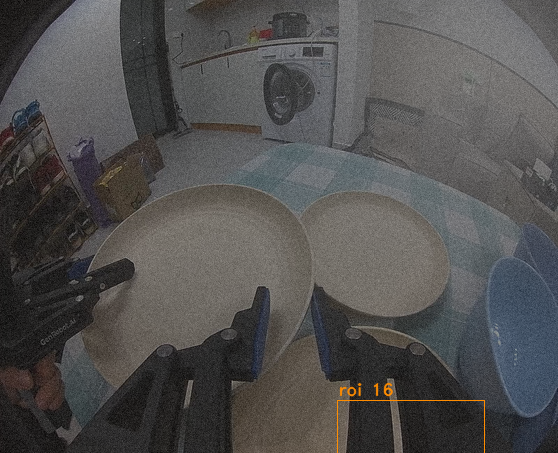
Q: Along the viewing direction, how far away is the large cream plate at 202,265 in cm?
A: 16.4 centimeters
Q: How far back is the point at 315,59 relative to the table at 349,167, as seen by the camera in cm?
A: 62.0 centimeters
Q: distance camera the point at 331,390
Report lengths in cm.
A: 14.3 centimeters
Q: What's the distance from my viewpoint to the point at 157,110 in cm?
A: 171.3 centimeters
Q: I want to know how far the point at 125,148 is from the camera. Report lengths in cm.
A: 111.0 centimeters
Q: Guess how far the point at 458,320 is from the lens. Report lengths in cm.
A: 17.7 centimeters
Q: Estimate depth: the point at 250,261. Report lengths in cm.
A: 16.3 centimeters
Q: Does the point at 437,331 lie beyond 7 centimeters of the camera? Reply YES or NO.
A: YES
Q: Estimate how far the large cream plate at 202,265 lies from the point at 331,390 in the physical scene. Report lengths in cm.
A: 14.9 centimeters
